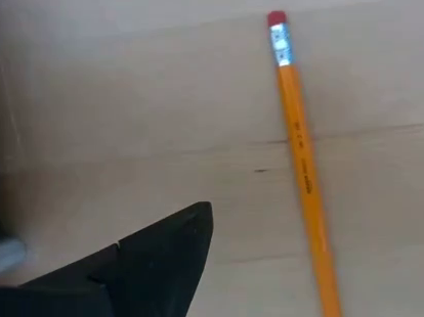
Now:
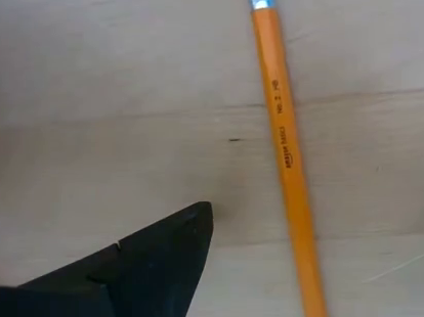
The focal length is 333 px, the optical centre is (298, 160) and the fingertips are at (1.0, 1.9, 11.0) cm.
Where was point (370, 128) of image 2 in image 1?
[375, 157]
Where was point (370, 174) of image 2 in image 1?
[376, 195]
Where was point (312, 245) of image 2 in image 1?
[329, 256]
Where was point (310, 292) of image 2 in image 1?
[329, 298]
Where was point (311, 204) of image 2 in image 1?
[328, 222]
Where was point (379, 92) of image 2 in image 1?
[381, 128]
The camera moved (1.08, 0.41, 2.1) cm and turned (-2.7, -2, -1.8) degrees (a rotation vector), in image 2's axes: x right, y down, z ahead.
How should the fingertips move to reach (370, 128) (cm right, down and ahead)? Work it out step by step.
Match in image 1: (375, 157)
Lens distortion: small
Corrected for the turn = (375, 157) rotated by (2.7, 2, 1.8) degrees = (388, 144)
Parallax in x = 388 − 370 = 18 px
Pixels from centre = 388 − 298 = 90 px
Depth = (focal length × move right − pixels from centre × move ahead) / parallax = (333 × 1.08 − 90 × 2.1) / 18 = (359.64 − 189) / 18 = 170.64 / 18 = 9.5 cm
Right of the camera = (x − centre x) × depth / focal length = (370 − 298) × 9.5 / 333 = 2.1 cm
Down from the camera = (y − centre y) × depth / focal length = (128 − 160) × 9.5 / 333 = -0.9 cm
Offset = (right, down, depth) − fingertips = (2.1, -0.9, 9.5) − (1.0, 1.9, 11.0) = (1.1, -2.8, -1.5) cm
If I closed now, would that point be between the fingertips? no
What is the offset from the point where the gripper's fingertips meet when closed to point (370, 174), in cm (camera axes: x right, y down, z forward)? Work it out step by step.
Match in image 1: (376, 195)
Lens distortion: small
Corrected for the turn = (376, 195) rotated by (2.7, 2, 1.8) degrees = (387, 182)
Parallax in x = 387 − 370 = 17 px
Pixels from centre = 387 − 298 = 89 px
Depth = (focal length × move right − pixels from centre × move ahead) / parallax = (333 × 1.08 − 89 × 2.1) / 17 = (359.64 − 186.9) / 17 = 172.74 / 17 = 10.2 cm
Right of the camera = (x − centre x) × depth / focal length = (370 − 298) × 10.2 / 333 = 2.2 cm
Down from the camera = (y − centre y) × depth / focal length = (174 − 160) × 10.2 / 333 = 0.4 cm
Offset = (right, down, depth) − fingertips = (2.2, 0.4, 10.2) − (1.0, 1.9, 11.0) = (1.2, -1.5, -0.8) cm
If I closed now, would that point be between the fingertips? maybe
